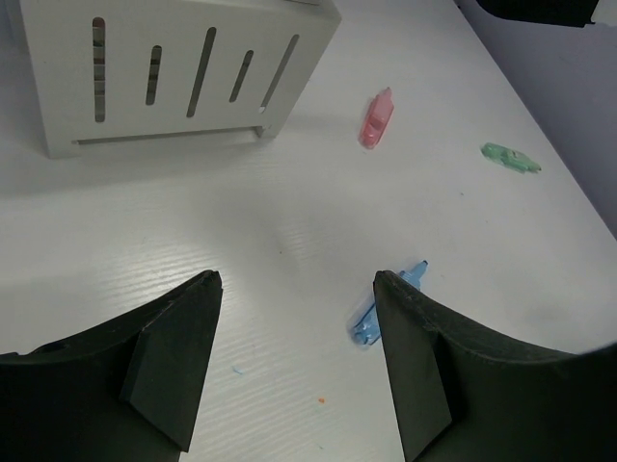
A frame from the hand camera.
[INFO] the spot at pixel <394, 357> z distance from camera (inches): 5
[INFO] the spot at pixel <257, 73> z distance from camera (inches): 11
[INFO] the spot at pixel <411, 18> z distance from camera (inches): 24
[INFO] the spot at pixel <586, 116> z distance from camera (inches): 25
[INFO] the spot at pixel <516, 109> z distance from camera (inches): 25
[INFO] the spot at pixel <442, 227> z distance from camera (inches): 16
